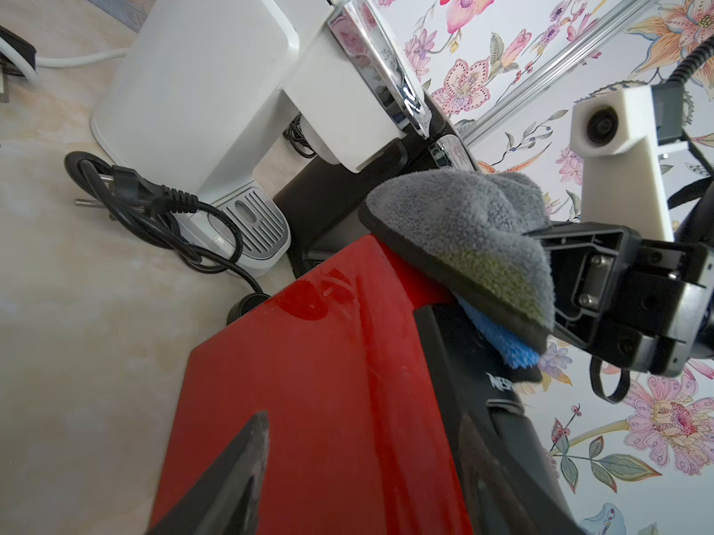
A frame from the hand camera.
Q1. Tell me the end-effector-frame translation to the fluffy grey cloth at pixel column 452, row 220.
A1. 38 millimetres right; 43 millimetres up; 65 millimetres forward

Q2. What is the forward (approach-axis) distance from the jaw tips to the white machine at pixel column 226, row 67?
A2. ~187 millimetres

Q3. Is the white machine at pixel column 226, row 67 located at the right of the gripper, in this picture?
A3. no

